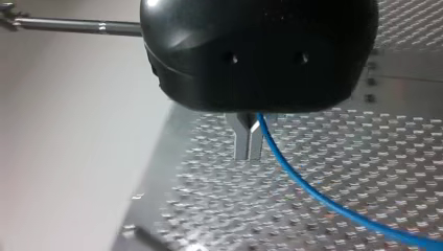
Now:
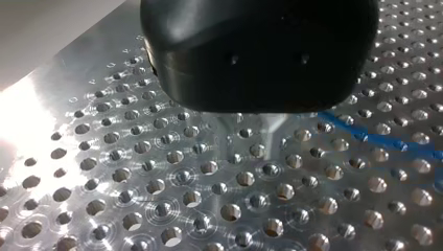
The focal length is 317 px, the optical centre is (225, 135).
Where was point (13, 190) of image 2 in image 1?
out of view
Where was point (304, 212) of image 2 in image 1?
out of view
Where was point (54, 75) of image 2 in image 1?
out of view
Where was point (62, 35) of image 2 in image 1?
[106, 222]
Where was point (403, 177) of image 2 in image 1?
out of view
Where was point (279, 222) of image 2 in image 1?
out of view
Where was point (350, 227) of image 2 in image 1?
out of view
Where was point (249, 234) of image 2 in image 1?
out of view
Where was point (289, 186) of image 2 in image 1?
out of view
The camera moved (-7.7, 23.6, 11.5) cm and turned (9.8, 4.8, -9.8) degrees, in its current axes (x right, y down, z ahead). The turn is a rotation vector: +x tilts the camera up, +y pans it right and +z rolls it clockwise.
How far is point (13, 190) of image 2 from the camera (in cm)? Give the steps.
Match in image 1: out of view, so can't triangulate
Estimated depth ≈ 15.8 cm
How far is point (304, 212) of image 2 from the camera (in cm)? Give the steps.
Match in image 1: out of view, so can't triangulate
Estimated depth ≈ 14.6 cm
